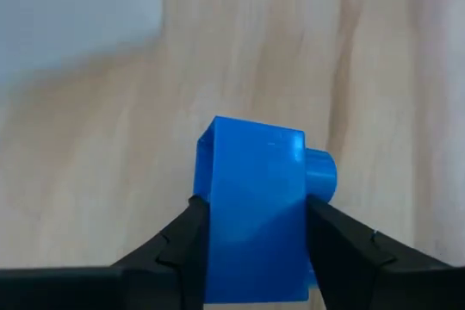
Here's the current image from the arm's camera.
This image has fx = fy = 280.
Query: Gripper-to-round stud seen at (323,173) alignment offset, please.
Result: right by 1.1 inches and up by 0.4 inches
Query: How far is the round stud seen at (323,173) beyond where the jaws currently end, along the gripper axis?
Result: 0.3 inches
